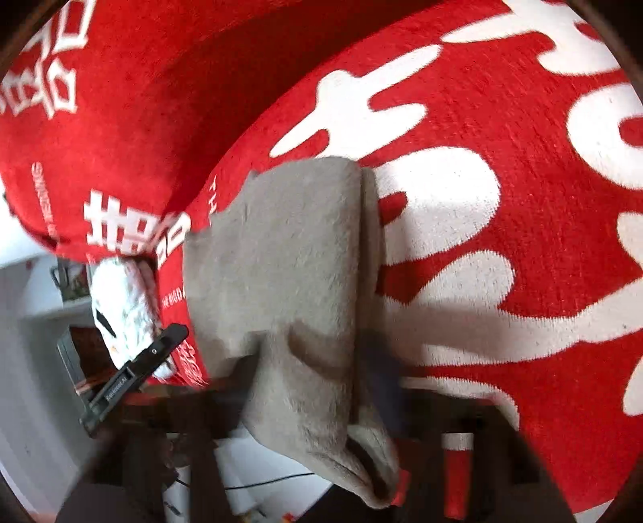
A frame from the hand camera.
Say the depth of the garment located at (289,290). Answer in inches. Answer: I'd estimate 6.0 inches.
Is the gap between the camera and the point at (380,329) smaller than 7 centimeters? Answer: No.
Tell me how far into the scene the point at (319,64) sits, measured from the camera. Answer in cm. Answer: Approximately 17.4 centimeters.
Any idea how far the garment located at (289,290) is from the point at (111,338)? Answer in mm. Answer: My estimate is 1021 millimeters.
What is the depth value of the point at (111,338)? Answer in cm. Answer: It's 71.9 centimeters away.
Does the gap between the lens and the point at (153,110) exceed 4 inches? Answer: Yes.
